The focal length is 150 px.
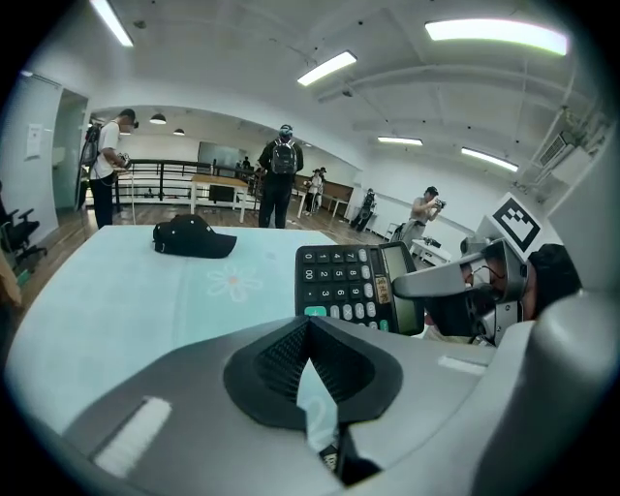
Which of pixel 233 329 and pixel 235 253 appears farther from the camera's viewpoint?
pixel 235 253

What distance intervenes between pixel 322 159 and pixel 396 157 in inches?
132.95

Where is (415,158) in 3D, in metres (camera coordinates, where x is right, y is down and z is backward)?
(3.226, -2.678, -3.545)

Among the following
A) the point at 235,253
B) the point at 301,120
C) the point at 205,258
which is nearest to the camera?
the point at 205,258

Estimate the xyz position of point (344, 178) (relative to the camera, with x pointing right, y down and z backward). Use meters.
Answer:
(1.394, -2.737, -5.636)

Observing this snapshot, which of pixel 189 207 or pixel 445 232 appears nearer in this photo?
pixel 189 207

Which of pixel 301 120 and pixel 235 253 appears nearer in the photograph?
pixel 235 253

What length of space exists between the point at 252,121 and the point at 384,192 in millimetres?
4388

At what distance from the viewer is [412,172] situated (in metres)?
3.709

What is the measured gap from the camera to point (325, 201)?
6.660 meters

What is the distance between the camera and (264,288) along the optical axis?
1.238 ft

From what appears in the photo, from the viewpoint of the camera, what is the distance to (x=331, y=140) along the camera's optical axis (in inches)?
147.25

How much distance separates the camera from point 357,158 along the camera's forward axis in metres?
4.475

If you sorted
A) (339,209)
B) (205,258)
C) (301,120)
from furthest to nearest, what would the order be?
(339,209) > (301,120) > (205,258)

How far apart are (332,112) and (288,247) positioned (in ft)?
15.147

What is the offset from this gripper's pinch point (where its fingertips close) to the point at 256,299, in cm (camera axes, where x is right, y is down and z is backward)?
(-14.1, 8.1, -22.2)

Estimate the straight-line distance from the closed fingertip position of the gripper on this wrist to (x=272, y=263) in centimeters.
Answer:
40.7

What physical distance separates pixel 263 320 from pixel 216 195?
382.8 centimetres

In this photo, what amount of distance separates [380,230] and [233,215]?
4499mm

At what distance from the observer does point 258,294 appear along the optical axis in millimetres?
352

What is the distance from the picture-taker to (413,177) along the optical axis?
12.172ft

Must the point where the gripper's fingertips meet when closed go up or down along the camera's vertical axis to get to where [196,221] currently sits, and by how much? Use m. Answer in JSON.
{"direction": "up", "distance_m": 0.129}

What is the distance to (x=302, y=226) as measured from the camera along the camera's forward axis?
351.8 cm

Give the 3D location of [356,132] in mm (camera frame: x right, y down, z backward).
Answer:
(1463, -3641, -3906)

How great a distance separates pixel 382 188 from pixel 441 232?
2.378 m

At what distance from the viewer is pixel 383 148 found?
427.3cm

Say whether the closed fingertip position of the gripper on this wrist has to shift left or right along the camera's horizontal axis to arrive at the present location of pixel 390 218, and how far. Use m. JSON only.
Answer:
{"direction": "right", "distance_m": 2.667}
